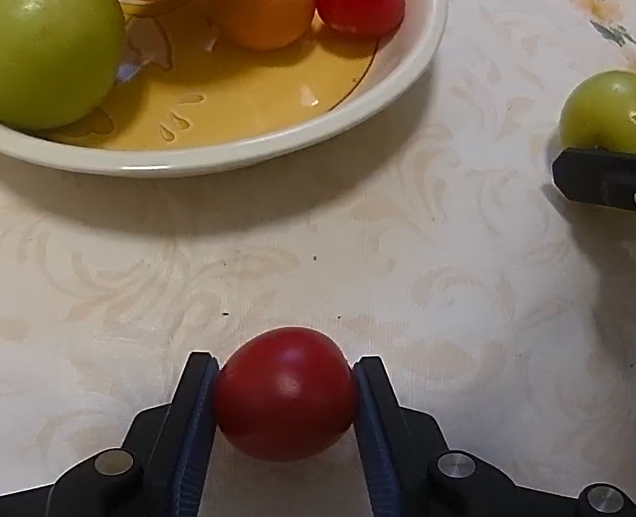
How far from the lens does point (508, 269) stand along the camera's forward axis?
0.533 feet

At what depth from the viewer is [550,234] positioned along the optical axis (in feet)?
0.562

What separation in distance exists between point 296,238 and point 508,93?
0.117 metres

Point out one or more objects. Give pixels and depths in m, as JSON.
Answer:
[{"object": "green apple", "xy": [46, 46], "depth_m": 0.115}, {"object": "cream bowl", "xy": [406, 66], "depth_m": 0.145}, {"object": "green fruit", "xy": [624, 112], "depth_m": 0.148}, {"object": "small red tomato", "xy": [287, 401], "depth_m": 0.102}]

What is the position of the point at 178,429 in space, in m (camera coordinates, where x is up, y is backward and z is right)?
(-0.031, -0.085, -0.025)

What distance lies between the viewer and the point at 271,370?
4.11 inches

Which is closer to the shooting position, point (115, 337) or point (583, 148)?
point (115, 337)

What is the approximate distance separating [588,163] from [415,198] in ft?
0.205

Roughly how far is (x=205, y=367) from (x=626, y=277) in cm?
15.8

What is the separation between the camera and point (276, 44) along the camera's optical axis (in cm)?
16.6

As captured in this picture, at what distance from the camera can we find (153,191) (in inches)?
5.98

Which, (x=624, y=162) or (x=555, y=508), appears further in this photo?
(x=624, y=162)

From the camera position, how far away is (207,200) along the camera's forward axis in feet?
0.505

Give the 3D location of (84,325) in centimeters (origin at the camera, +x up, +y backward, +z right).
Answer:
(-1.9, -13.2, -6.6)

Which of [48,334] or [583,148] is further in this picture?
[583,148]

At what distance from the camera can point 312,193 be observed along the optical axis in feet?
0.528

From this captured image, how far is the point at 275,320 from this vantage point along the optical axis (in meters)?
0.143

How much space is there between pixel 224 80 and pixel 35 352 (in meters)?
0.110
